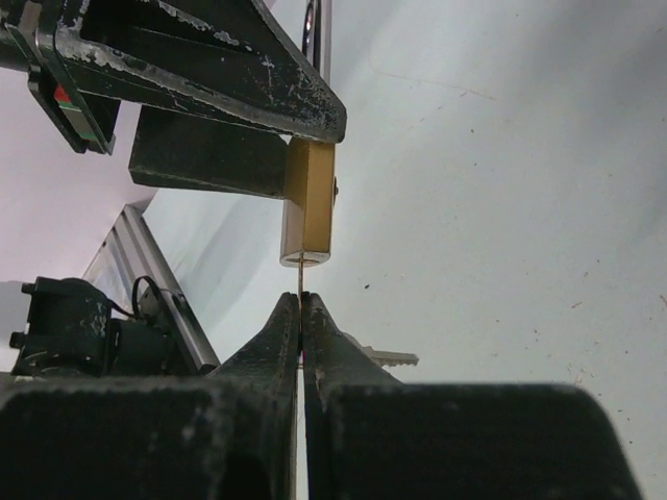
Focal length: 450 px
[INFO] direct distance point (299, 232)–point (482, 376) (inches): 6.7
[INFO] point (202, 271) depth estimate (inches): 19.1
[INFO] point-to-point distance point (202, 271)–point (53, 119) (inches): 13.8
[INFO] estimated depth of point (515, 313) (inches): 10.4
